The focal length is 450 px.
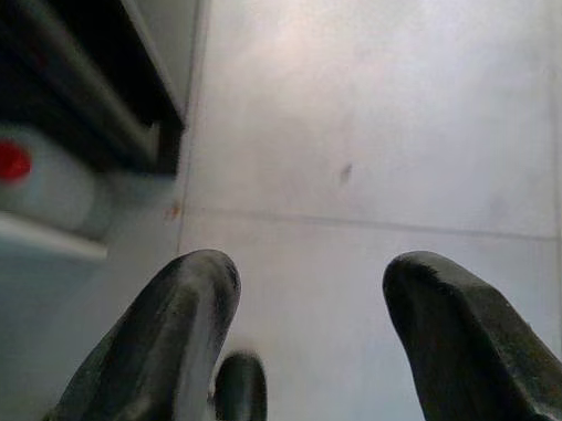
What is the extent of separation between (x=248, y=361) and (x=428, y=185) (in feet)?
1.241

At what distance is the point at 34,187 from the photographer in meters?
0.491

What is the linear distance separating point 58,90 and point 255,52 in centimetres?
37.6

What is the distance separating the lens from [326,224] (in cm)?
67.8

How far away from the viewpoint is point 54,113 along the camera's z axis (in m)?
0.468

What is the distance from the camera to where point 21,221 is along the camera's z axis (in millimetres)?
467

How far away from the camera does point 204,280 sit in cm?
8.3

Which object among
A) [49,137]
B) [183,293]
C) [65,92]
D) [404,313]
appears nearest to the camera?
[183,293]

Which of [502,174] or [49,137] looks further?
[502,174]

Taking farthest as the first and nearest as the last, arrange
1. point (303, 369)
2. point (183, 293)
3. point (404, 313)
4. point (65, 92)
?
1. point (303, 369)
2. point (65, 92)
3. point (404, 313)
4. point (183, 293)

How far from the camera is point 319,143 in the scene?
69.9 cm

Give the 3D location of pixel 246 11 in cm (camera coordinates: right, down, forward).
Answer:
(-5.7, -32.3, 73.5)

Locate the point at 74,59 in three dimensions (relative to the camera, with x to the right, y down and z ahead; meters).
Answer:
(-0.174, -0.127, 0.378)

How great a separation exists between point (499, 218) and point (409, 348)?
66.8 centimetres

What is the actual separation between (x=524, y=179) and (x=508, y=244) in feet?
0.353

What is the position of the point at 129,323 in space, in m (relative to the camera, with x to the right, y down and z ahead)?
(-0.023, 0.017, 0.068)

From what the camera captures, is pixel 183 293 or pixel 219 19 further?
pixel 219 19

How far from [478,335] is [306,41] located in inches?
28.45

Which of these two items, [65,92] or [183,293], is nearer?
[183,293]

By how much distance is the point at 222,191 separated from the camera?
685 millimetres

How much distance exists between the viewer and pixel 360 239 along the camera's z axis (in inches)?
26.56

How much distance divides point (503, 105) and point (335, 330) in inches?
17.58

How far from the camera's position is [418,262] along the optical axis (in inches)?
3.63
